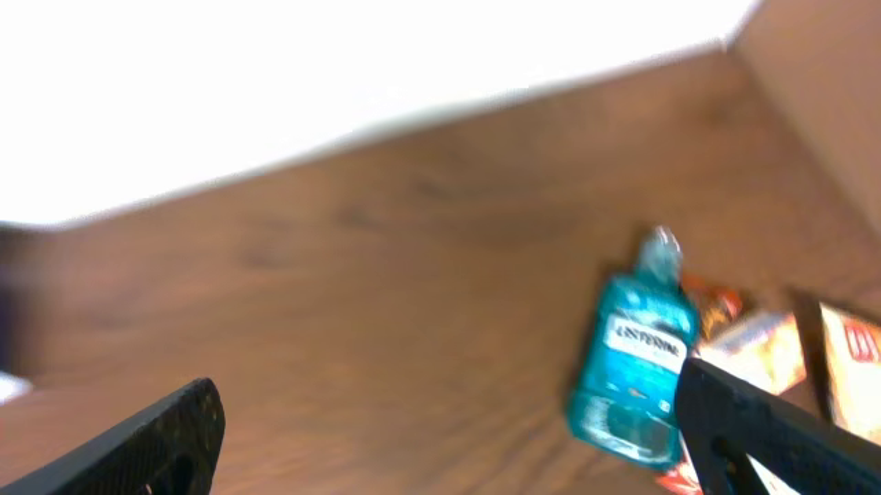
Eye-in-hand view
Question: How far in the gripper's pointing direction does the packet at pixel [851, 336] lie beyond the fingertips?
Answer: 209 mm

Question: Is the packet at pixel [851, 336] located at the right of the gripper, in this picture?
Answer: yes

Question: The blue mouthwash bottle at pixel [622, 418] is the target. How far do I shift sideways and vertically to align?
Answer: right by 135 mm; down by 178 mm

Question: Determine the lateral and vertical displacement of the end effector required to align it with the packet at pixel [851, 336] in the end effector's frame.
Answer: right by 315 mm; down by 132 mm

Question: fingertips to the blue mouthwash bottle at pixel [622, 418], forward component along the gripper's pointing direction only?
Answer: 172 mm

